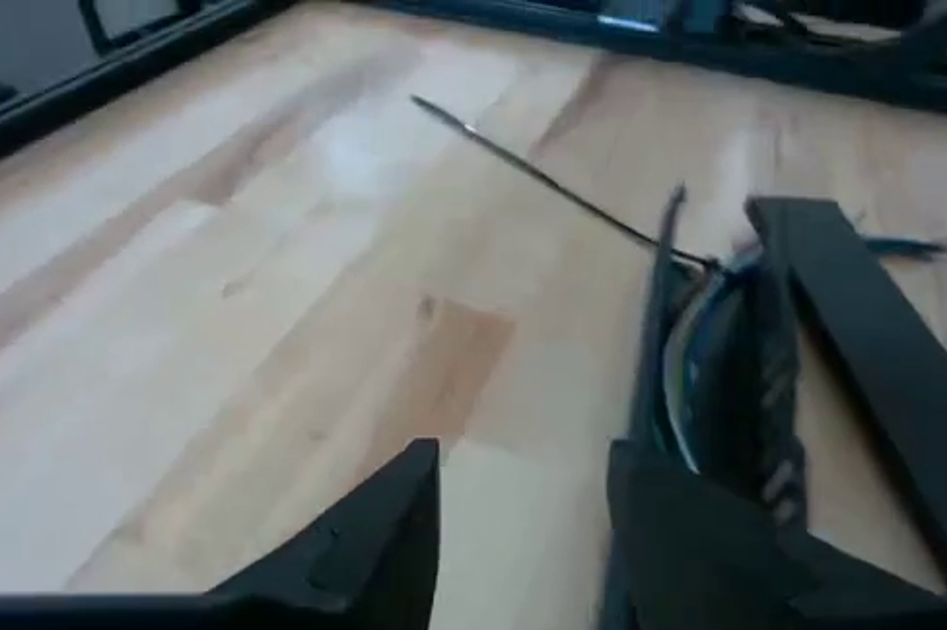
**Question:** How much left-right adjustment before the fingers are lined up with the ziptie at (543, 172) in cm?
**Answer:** From here, 3.4 centimeters to the right.

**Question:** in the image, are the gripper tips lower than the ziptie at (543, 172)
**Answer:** Yes.

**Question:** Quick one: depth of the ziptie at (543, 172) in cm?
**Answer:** Maybe 39.3 centimeters.

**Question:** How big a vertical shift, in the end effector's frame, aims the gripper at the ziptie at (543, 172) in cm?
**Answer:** Go 2.9 centimeters up.

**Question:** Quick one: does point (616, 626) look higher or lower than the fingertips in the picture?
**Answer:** In the picture, point (616, 626) appears lower than the fingertips.

